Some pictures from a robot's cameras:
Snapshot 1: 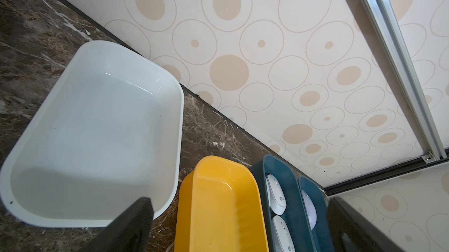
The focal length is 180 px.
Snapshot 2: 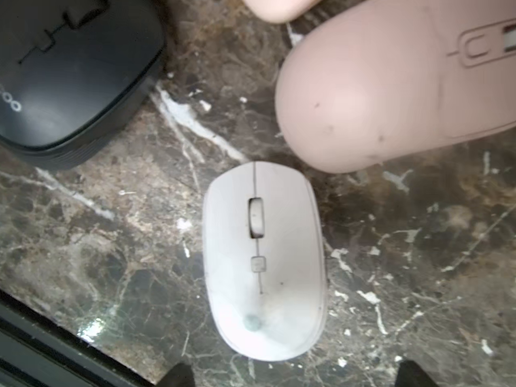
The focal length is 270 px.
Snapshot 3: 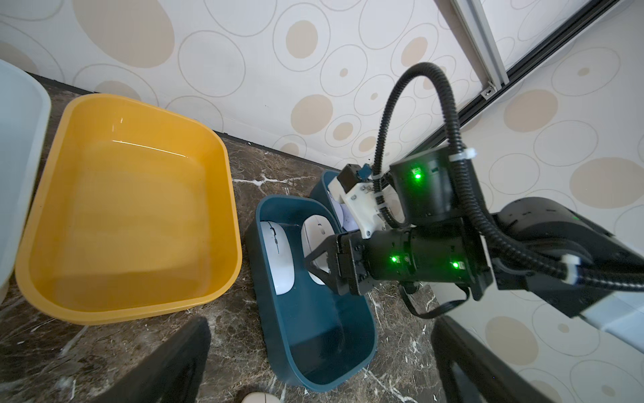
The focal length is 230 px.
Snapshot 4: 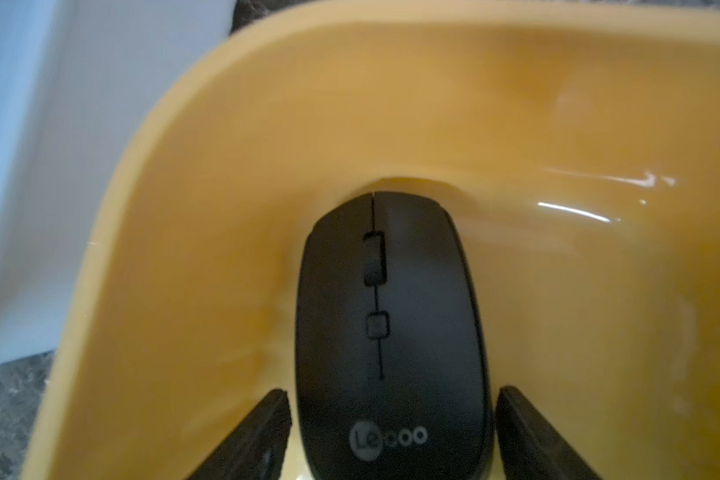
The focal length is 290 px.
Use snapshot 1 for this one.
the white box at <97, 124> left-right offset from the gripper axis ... 218 mm to the left.
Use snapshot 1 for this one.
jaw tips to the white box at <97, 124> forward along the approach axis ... 170 mm.
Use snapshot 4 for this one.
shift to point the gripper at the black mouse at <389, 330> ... 1 mm to the left, then 31 mm up.
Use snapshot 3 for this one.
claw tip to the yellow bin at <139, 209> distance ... 289 mm.
